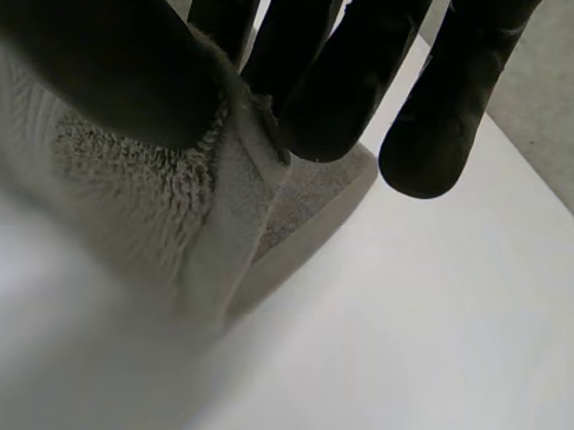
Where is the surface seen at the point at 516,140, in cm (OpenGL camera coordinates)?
(29.0, 9.5, -70.8)

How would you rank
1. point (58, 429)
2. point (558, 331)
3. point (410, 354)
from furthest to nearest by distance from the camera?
1. point (558, 331)
2. point (410, 354)
3. point (58, 429)

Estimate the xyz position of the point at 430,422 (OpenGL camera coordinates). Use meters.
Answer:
(0.084, -0.122, -0.329)

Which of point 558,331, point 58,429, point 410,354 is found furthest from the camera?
point 558,331

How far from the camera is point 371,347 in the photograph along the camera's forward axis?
1.075ft

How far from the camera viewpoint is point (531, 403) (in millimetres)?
411

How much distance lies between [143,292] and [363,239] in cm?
18.7

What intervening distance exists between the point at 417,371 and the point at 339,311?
65 mm

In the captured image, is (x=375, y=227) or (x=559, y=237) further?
(x=559, y=237)

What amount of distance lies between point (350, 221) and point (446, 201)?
0.149 metres

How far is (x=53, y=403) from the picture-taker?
19.8 cm

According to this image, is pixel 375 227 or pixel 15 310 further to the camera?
pixel 375 227

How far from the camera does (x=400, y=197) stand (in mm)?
445

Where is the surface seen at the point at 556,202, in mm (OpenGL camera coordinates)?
(329, 16, -687)

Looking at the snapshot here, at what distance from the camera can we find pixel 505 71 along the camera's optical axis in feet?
2.260

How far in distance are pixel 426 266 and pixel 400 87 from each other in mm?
260

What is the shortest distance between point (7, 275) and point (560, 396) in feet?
1.368

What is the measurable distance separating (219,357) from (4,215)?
0.374 feet

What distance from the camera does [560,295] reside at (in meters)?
0.539

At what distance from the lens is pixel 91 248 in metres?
0.225

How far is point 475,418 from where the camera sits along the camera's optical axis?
358 mm

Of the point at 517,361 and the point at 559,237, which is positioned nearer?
the point at 517,361

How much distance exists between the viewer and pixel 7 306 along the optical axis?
0.200 meters
